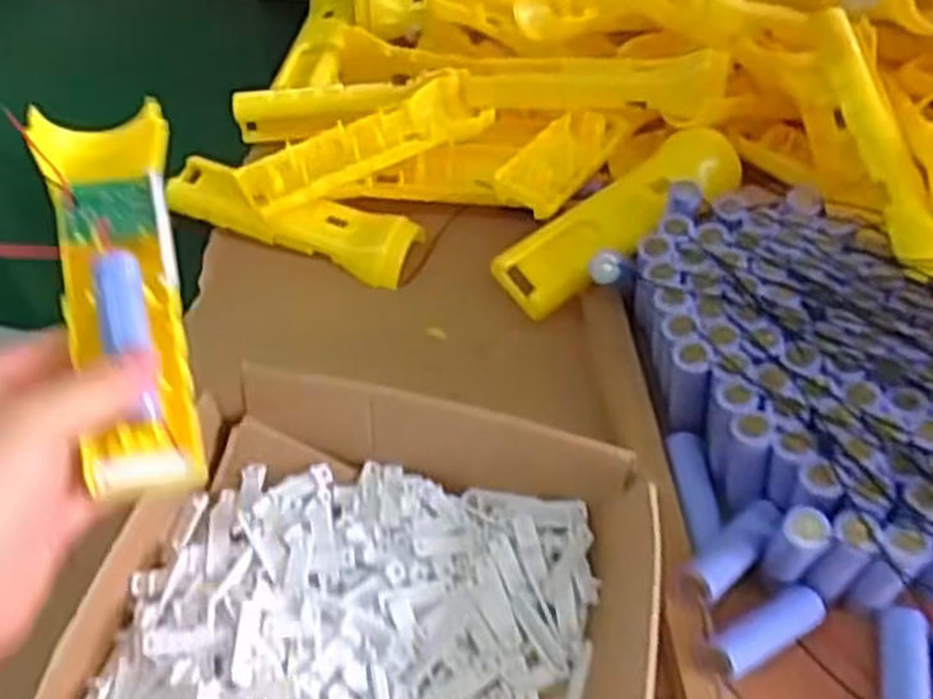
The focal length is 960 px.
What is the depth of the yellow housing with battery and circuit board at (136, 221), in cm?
37.5
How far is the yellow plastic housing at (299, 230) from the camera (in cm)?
59.8
